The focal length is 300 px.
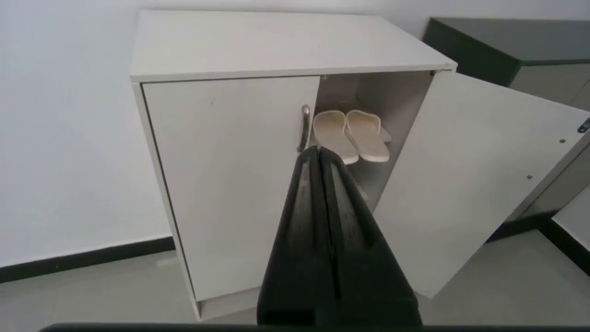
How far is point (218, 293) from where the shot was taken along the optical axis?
2.381ft

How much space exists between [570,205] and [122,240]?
5.061 ft

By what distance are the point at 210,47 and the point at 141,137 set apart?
37.3 centimetres

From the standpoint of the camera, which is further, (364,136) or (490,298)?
(490,298)

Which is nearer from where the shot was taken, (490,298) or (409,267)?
(409,267)

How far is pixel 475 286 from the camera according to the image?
1.005m

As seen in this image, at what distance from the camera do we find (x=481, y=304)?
0.968 metres

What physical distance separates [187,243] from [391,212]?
0.447 meters

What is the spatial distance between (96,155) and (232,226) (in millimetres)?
382

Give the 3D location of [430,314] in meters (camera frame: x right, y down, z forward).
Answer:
(0.421, 0.444, 0.923)

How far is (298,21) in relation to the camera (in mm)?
549

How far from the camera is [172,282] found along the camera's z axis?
0.896 m

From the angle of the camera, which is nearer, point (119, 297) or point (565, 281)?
point (119, 297)

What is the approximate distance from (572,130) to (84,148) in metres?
0.896

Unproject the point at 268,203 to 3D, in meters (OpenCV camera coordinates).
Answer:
(-0.045, 0.060, 0.555)

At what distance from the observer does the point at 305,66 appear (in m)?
0.394

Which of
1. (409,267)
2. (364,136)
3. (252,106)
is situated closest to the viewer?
(252,106)

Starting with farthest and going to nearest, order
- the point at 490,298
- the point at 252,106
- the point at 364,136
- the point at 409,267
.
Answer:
the point at 490,298, the point at 409,267, the point at 364,136, the point at 252,106

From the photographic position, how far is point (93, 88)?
1.938 feet

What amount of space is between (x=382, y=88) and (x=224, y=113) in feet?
1.317

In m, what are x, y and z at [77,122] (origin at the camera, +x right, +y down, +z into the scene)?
(-0.446, -0.100, 0.625)

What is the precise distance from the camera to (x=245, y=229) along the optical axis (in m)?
0.584

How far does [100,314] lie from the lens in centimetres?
81.9
